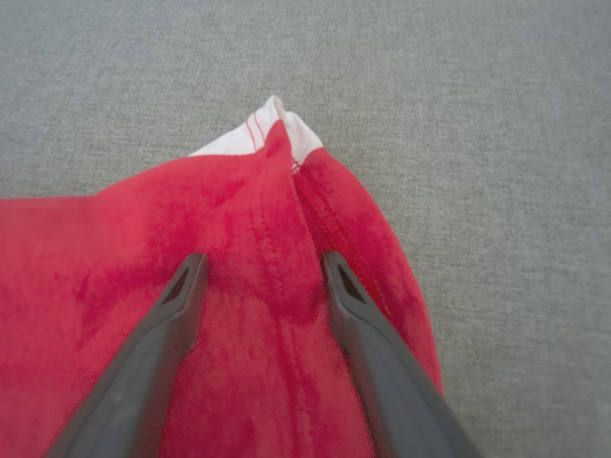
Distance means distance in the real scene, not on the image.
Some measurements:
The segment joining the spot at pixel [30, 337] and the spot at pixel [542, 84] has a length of twenty-two centimetres.
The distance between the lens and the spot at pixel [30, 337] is nine centimetres.
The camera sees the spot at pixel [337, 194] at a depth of eleven centimetres.
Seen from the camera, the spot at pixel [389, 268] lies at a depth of ten centimetres.
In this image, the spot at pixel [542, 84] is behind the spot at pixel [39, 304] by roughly four centimetres.
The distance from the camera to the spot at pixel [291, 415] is nine centimetres.
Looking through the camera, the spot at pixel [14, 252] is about ten centimetres away.
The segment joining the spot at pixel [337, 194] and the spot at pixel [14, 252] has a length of twelve centimetres.
